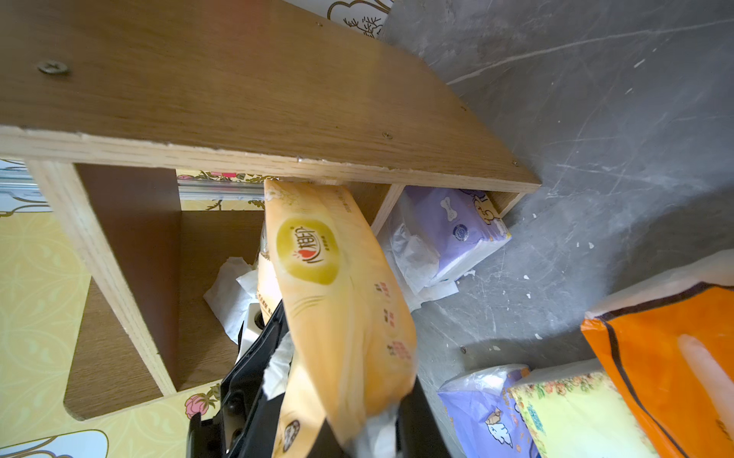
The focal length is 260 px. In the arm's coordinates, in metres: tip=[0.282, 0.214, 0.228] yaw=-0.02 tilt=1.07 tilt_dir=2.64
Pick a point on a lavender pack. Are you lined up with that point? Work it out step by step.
Lavender pack: at (457, 225)
Spot straight below the gripper: (607, 290)
Gap right in the picture ~ -0.087 m
Gap up in the picture ~ 0.047 m
Picture right, in the arm's axes = (cos(yaw), sin(yaw)) = (cos(-0.02), sin(-0.02)) = (1.000, -0.020)
Picture up, in the arm's axes = (-sin(yaw), cos(yaw)) = (0.020, 1.000)
Move = gap right * picture right + gap up * picture up = -0.087 * (1.000, -0.020) + 0.047 * (0.020, 1.000) = (-0.086, 0.049) m
Goal = tip + move = (0.282, 0.214) + (-0.086, 0.049) = (0.196, 0.263) m
Length of the move = sqrt((-0.086)**2 + 0.049**2) = 0.099 m
Lined up (within 0.02 m)? 0.099 >= 0.02, so no
